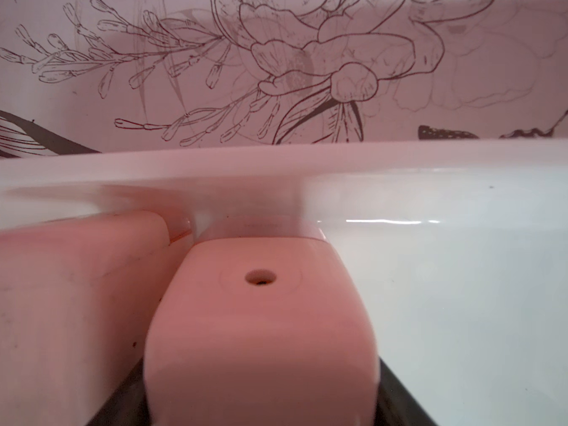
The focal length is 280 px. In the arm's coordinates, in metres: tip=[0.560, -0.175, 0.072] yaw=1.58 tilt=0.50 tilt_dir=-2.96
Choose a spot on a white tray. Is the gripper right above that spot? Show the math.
White tray: pixel (510, 255)
Where the gripper would land: (272, 299)
Offset right in the image ≈ 0.107 m
Offset up in the image ≈ 0.024 m
Image right, in the arm's axes = (cos(yaw), sin(yaw)) = (cos(1.58), sin(1.58)) = (-0.009, 1.000)
Image up, in the arm's axes = (-sin(yaw), cos(yaw)) = (-1.000, -0.009)
Move = offset right × image right + offset up × image up = 0.107 × (-0.009, 1.000) + 0.024 × (-1.000, -0.009) = (-0.025, 0.107) m
Target = tip + move = (0.560, -0.175) + (-0.025, 0.107) = (0.535, -0.068) m
Distance to move = √((-0.025)² + 0.107²) = 0.110 m
Lined up (within 0.02 m)? 0.110 ≥ 0.02, so no
